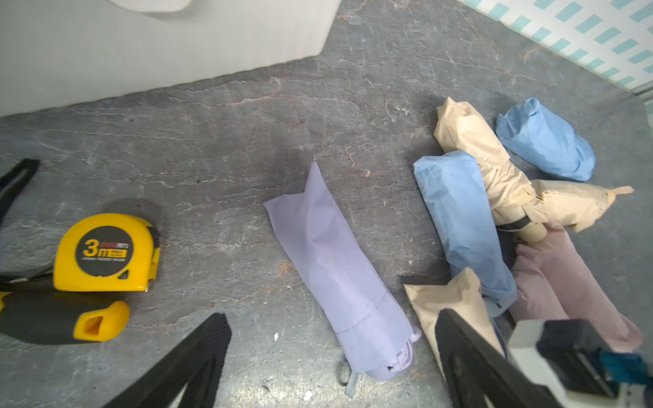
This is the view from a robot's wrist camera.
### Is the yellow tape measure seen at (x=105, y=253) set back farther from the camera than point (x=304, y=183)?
no

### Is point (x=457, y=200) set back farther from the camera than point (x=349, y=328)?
yes

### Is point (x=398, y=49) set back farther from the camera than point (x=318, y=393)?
yes

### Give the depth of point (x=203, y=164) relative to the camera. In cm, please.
22.0 cm

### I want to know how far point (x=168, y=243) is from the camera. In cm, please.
19.9 cm

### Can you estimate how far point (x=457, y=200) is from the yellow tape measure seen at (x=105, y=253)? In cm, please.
31.8 cm

